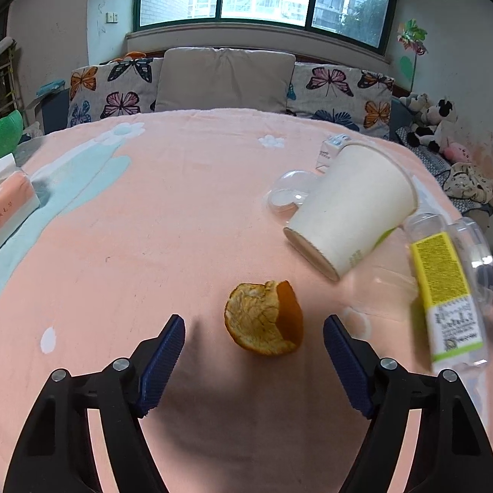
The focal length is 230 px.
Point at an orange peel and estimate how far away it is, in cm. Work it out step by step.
Location: (264, 319)
Endpoints: (224, 322), (302, 315)
Span in the image = sqrt((302 - 224)^2 + (322 - 315)^2) = 78 px
True span ≈ 4.5 cm
Depth = focal length * true span / span in the image = 230 * 4.5 / 78 = 13.3 cm
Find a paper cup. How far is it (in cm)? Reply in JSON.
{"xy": [351, 207], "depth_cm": 13.0}
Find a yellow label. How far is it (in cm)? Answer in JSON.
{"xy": [446, 300], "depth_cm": 11.5}
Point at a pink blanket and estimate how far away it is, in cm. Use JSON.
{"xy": [177, 190], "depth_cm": 22.0}
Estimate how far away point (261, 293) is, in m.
0.132
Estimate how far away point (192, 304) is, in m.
0.149
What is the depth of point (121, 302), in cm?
14.4
